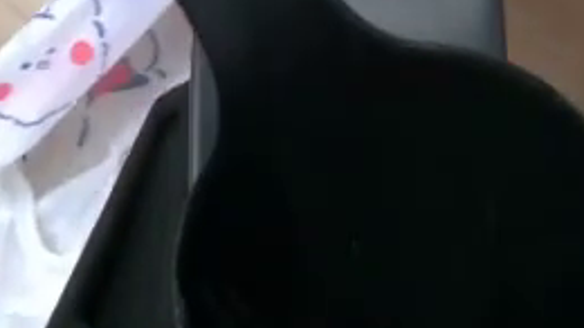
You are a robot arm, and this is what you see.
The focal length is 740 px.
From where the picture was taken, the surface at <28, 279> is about 33 centimetres away.
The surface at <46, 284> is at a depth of 34 centimetres.
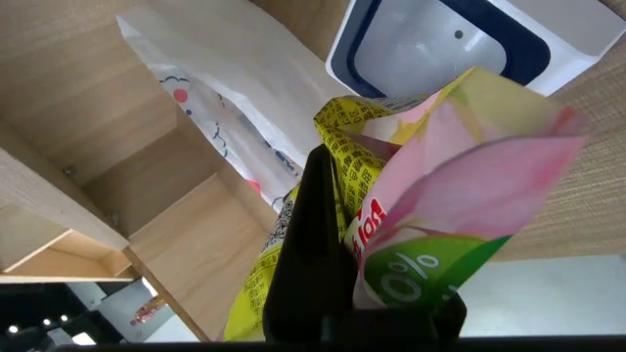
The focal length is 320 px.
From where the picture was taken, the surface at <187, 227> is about 71 centimetres away.
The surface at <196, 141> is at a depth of 73 centimetres.
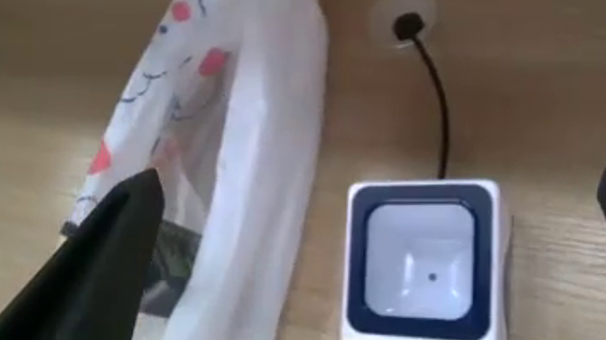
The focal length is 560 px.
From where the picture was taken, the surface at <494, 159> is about 39 centimetres away.
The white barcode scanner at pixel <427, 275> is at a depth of 32 centimetres.
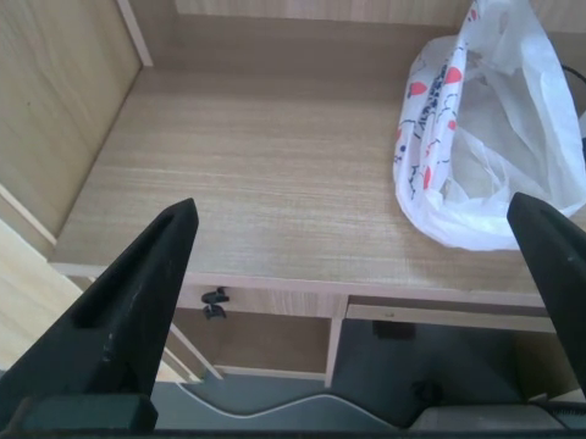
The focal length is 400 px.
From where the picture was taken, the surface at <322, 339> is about 92 centimetres away.
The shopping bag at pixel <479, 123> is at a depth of 50 centimetres.
